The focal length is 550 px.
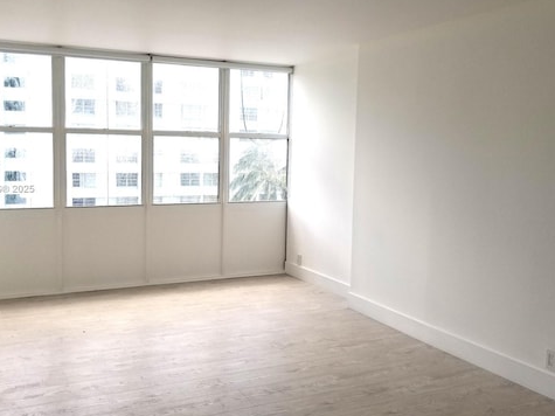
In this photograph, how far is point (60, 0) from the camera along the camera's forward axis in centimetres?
353

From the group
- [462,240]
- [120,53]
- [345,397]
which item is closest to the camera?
[345,397]

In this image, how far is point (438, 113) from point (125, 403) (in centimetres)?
297

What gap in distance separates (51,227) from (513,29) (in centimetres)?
439

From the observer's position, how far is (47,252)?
5390mm

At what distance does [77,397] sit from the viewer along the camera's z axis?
3233 millimetres

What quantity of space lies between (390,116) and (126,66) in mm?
2780

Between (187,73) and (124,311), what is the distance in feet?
8.62

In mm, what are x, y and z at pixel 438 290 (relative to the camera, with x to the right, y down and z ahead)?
(1227, 625, 4246)

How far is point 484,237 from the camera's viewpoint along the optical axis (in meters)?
3.83

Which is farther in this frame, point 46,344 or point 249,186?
point 249,186

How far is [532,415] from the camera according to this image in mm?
3211

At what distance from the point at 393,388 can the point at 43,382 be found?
2.20m

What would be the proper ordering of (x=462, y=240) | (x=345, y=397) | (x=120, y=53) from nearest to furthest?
(x=345, y=397) < (x=462, y=240) < (x=120, y=53)

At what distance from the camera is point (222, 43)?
4.97 metres

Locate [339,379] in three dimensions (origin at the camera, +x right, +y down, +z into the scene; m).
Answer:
(0.40, 1.11, 3.63)

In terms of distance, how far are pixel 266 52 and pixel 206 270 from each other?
2499mm

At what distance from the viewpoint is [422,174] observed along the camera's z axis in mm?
4349

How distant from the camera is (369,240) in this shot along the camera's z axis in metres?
4.97

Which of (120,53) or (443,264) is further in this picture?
(120,53)

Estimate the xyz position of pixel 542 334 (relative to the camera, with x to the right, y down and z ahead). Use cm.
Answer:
(164, 78, 348)

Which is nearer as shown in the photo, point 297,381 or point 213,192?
point 297,381

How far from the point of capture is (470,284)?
396 centimetres
